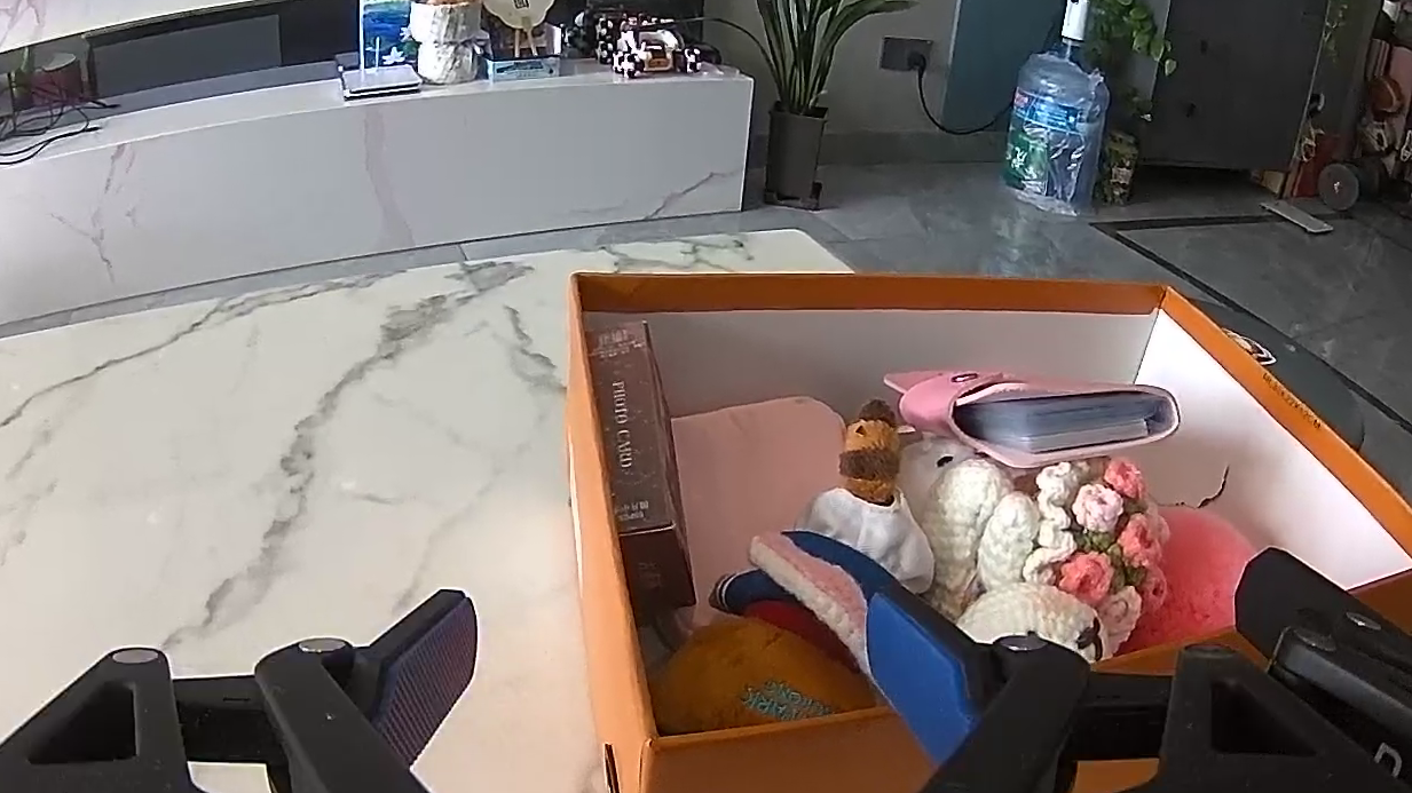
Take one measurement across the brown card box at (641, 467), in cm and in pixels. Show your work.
Physical size: about 10.2 cm
Opposite edges: (617, 322), (666, 614)
Size in pixels = sqrt((666 - 617)^2 + (614 - 322)^2) = 296 px
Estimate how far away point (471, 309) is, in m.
0.535
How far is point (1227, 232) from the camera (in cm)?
215.8
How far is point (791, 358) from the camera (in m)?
0.346
